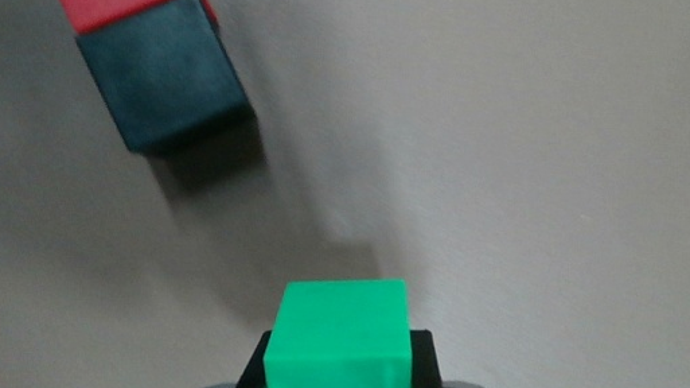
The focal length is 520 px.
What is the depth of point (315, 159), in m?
0.185
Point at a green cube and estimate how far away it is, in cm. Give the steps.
Pixel: (338, 357)
Edges: (267, 375), (411, 372)
Apparent size = √((411 - 267)² + (375 - 372)²) = 144 px
Physical size ≈ 3.4 cm
Distance from the camera = focal length · physical size / apparent size = 520 · 3.4 / 144 = 12.3 cm
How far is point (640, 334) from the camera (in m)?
0.205
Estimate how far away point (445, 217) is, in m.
0.192
